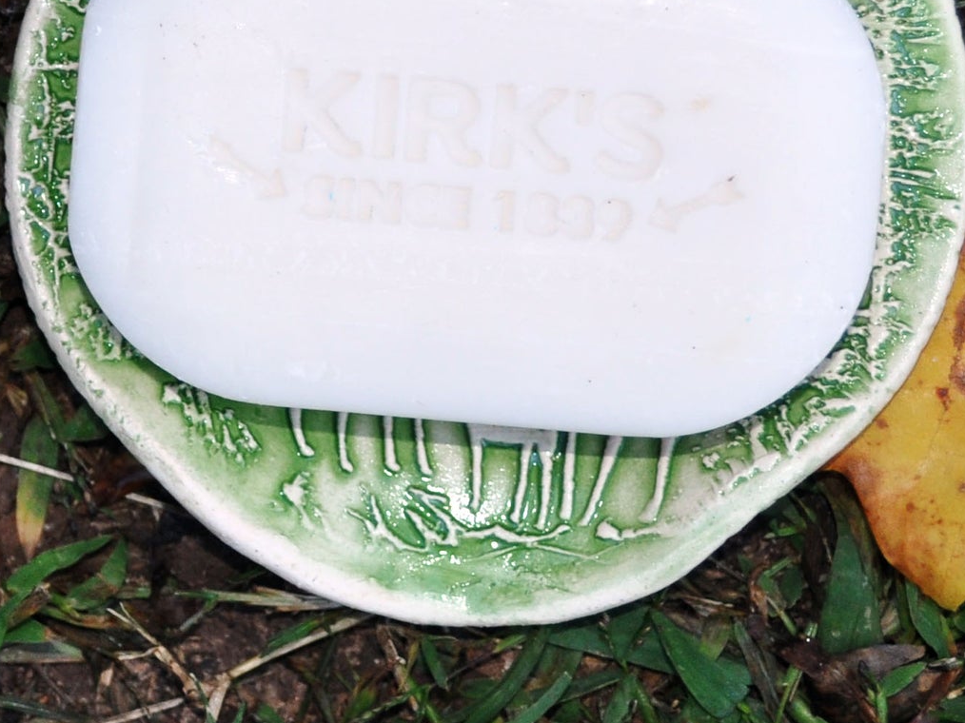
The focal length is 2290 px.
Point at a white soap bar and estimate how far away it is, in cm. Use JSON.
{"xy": [477, 156], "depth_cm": 24.6}
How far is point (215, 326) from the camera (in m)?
0.25
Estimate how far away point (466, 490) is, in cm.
26.2
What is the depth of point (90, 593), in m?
0.28
